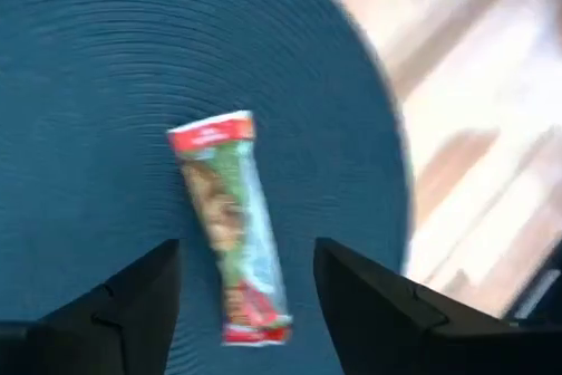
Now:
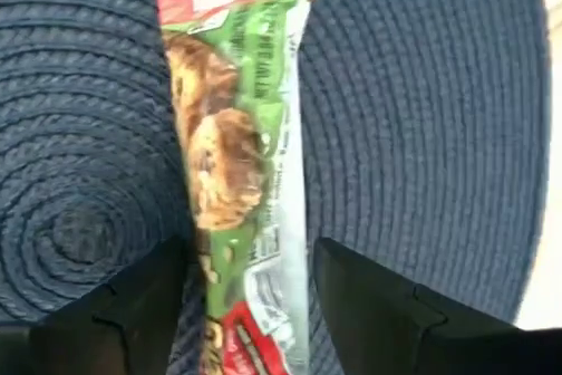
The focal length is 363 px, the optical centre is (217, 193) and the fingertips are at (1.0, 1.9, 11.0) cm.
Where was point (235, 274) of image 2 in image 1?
[237, 265]
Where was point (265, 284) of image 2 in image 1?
[256, 267]
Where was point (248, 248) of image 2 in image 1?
[241, 252]
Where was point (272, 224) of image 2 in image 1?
[252, 238]
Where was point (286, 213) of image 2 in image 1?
[258, 232]
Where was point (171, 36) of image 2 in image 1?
[183, 158]
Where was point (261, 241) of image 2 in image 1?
[247, 247]
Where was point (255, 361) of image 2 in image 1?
[257, 304]
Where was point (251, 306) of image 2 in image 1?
[250, 279]
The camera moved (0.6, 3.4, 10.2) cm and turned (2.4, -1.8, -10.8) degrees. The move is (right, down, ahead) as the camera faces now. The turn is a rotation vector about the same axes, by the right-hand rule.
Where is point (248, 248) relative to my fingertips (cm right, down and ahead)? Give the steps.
Same point in image 1: (241, 252)
Lens distortion: small, but the shift is too small to rely on once the turn is undone
Estimated depth ≈ 9.3 cm
Right of the camera = (x − centre x) × depth ÷ focal length = (248 − 217) × 9.3 ÷ 363 = 0.8 cm
Down from the camera = (y − centre y) × depth ÷ focal length = (248 − 193) × 9.3 ÷ 363 = 1.4 cm
Offset = (right, down, depth) − fingertips = (0.8, 1.4, 9.3) − (1.0, 1.9, 11.0) = (-0.2, -0.5, -1.7) cm
Between the fingers? maybe
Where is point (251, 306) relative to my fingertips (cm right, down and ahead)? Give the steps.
Same point in image 1: (250, 279)
Lens distortion: small
Corrected for the turn = (250, 279) rotated by (-2.4, 1.8, 10.8) degrees = (244, 301)
Shift in x = 244 − 251 = -7 px, too small to triangulate
Estimated depth ≈ 9.5 cm
Right of the camera = (x − centre x) × depth ÷ focal length = (251 − 217) × 9.5 ÷ 363 = 0.9 cm
Down from the camera = (y − centre y) × depth ÷ focal length = (306 − 193) × 9.5 ÷ 363 = 3.0 cm
Offset = (right, down, depth) − fingertips = (0.9, 3.0, 9.5) − (1.0, 1.9, 11.0) = (-0.1, 1.1, -1.5) cm
Between the fingers? yes
